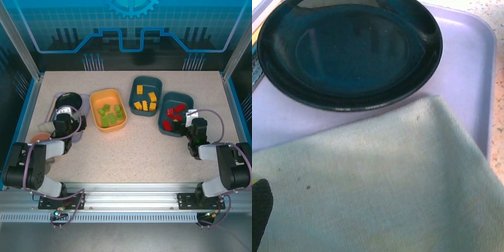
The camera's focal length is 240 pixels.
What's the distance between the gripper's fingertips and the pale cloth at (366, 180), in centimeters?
5.0 cm.
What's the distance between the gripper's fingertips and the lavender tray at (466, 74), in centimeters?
14.8 cm.
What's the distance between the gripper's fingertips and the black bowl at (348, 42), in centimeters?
14.7 cm.
